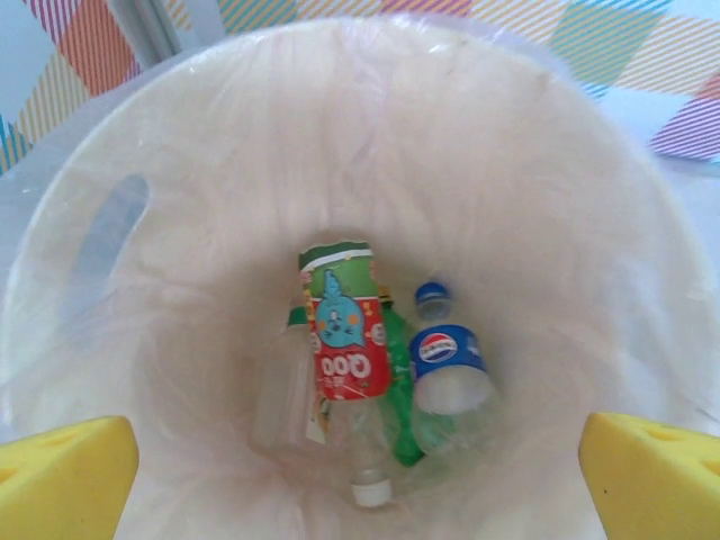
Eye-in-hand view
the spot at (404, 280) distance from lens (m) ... 0.411
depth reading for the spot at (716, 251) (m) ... 0.497
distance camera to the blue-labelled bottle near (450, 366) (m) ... 0.312
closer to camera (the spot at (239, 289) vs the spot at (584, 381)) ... spot at (584, 381)
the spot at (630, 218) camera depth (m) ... 0.195
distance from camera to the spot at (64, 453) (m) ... 0.073
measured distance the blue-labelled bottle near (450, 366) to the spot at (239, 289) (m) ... 0.175
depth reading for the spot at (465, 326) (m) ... 0.347
